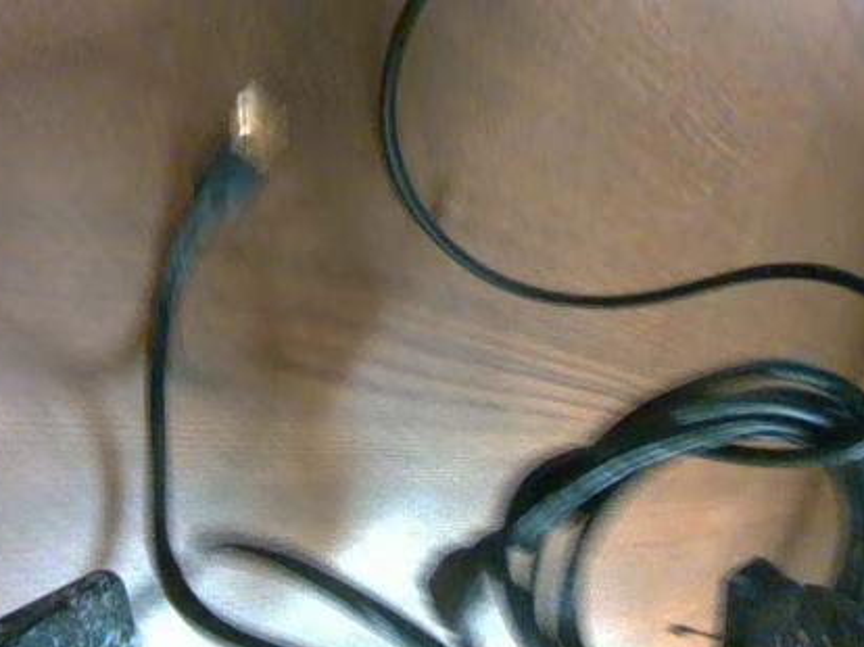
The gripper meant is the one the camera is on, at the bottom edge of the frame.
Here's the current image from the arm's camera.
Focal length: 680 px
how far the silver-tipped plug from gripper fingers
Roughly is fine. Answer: 7 inches
